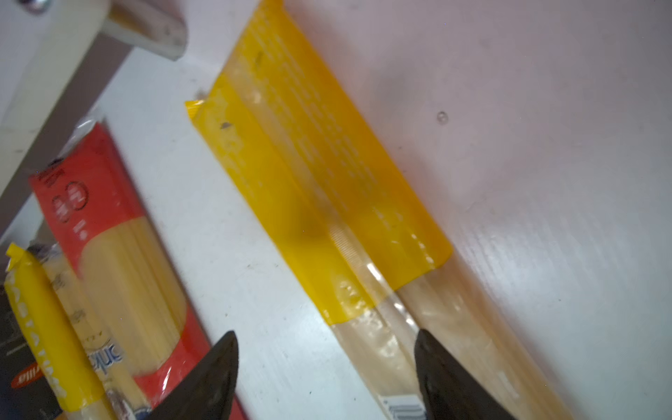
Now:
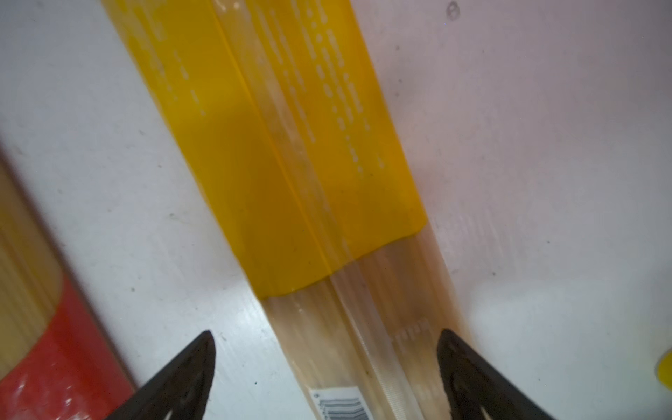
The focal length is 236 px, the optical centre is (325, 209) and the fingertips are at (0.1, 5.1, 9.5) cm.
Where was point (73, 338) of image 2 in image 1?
[193, 346]
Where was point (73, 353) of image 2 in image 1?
[193, 356]
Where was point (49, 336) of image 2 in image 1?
[181, 344]
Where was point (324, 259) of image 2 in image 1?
[369, 293]
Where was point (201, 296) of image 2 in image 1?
[270, 323]
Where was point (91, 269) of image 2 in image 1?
[201, 299]
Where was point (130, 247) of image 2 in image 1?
[224, 286]
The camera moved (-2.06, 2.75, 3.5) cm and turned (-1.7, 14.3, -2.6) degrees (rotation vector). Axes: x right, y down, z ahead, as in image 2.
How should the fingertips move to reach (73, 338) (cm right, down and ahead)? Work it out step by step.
Same point in image 1: (193, 346)
Lens distortion: small, but non-square pixels can throw off triangulation
Depth by eye ≈ 12.9 cm
Right of the camera ≈ -13.8 cm
Down from the camera ≈ 6.6 cm
Offset = (right, down, depth) − fingertips = (-13.8, 6.6, 12.9) − (0.1, 5.1, 9.5) = (-13.9, 1.5, 3.4) cm
Would the fingertips close on that exact spot? no
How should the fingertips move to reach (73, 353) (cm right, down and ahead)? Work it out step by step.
Same point in image 1: (193, 356)
Lens distortion: small
Without the rotation = (193, 356) rotated by (1.7, -14.3, 2.6) degrees = (97, 367)
Disparity in x = 97 − 73 = 24 px
Pixels from centre = 97 − 325 = -228 px
Depth = (focal length × move right − pixels from centre × move ahead) / disparity = (236 × (-2.06) − (-228) × 3.5) / 24 = (-486.16 − (-798)) / 24 = 311.84 / 24 = 13.0 cm
Right of the camera ≈ -13.9 cm
Down from the camera ≈ 7.4 cm
Offset = (right, down, depth) − fingertips = (-13.9, 7.4, 13.0) − (0.1, 5.1, 9.5) = (-14.0, 2.3, 3.5) cm
Would the fingertips close on that exact spot? no
